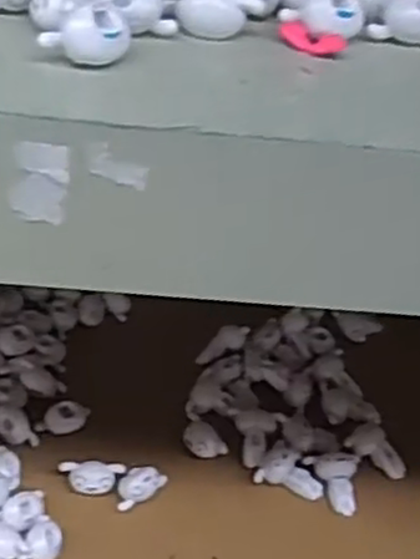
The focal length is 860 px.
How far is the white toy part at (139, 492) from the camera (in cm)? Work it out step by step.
Endpoints: (118, 510), (161, 473)
Actual size ≈ 3.1 cm
Apparent size = √((161 − 118)² + (510 − 473)²) = 57 px
Depth = focal length × actual size / apparent size = 860 × 3.1 / 57 = 46.8 cm
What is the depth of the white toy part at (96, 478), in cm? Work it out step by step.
Endpoints: (57, 469), (126, 469)
Actual size ≈ 3.8 cm
Apparent size = 126 − 57 = 69 px
Depth = focal length × actual size / apparent size = 860 × 3.8 / 69 = 47.4 cm
